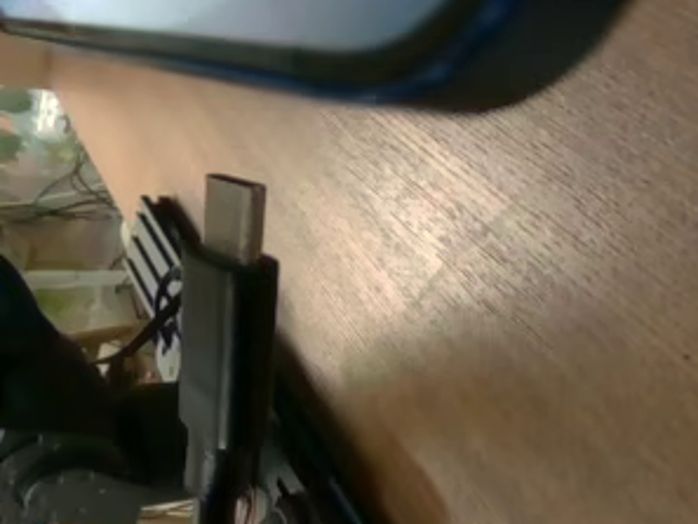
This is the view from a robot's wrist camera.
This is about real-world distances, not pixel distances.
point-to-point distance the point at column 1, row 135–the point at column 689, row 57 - 263.2 cm
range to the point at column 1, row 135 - 250.1 cm
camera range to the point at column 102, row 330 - 278.0 cm
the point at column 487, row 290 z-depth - 30.1 cm
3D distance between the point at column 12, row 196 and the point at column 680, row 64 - 268.7 cm
